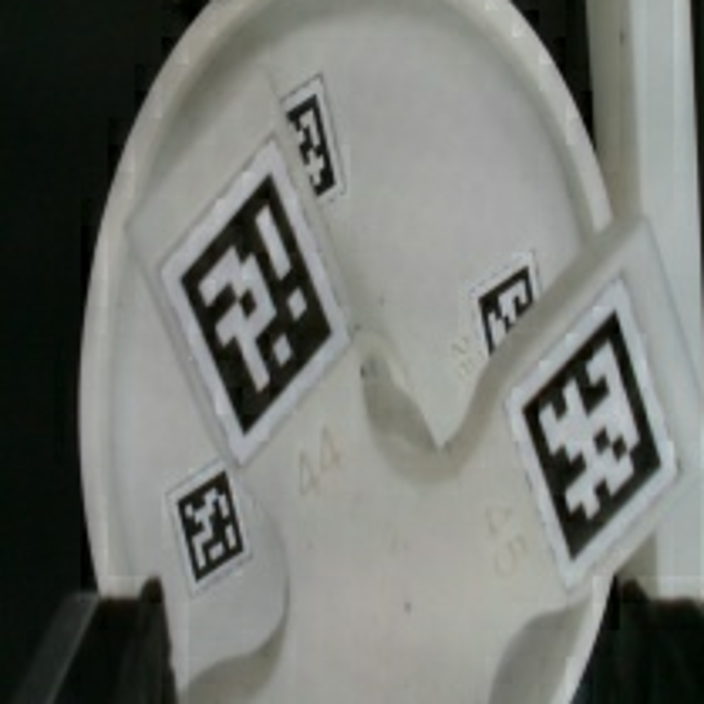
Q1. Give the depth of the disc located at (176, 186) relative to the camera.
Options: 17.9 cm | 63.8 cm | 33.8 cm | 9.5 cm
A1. 9.5 cm

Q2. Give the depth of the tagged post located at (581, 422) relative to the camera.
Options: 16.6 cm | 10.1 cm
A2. 10.1 cm

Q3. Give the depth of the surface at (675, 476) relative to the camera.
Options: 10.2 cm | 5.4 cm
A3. 10.2 cm

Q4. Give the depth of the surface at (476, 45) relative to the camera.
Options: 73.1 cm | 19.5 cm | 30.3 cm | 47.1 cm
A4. 19.5 cm

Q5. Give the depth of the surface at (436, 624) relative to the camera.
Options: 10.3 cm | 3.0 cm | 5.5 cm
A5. 10.3 cm

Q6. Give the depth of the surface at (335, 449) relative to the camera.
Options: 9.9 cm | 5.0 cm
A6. 9.9 cm

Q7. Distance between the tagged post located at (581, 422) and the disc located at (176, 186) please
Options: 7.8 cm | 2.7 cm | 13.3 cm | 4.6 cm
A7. 7.8 cm

